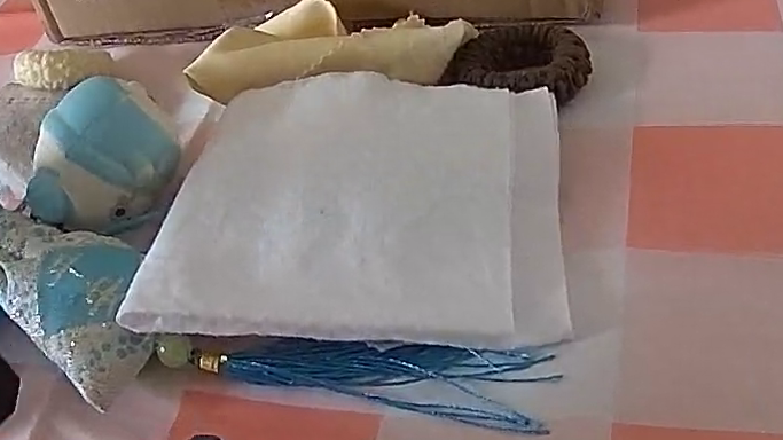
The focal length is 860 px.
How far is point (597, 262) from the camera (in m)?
0.23
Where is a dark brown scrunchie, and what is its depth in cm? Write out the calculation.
Position in the image: (526, 57)
Edges: (459, 46), (591, 71)
Span in pixels = √((591 − 459)² + (71 − 46)²) = 134 px
Actual span ≈ 4.6 cm
Distance = focal length × actual span ÷ span in pixels = 860 × 4.6 ÷ 134 = 29.5 cm
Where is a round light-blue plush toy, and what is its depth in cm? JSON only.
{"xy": [108, 160], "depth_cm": 23.4}
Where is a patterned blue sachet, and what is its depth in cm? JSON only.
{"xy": [68, 304], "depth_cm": 20.8}
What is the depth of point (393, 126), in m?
0.25
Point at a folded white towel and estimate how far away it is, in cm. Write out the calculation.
Position in the image: (372, 212)
Edges: (175, 197), (560, 217)
Span in pixels = √((560 − 175)² + (217 − 197)²) = 386 px
Actual span ≈ 11.1 cm
Distance = focal length × actual span ÷ span in pixels = 860 × 11.1 ÷ 386 = 24.7 cm
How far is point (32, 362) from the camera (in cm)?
22.1
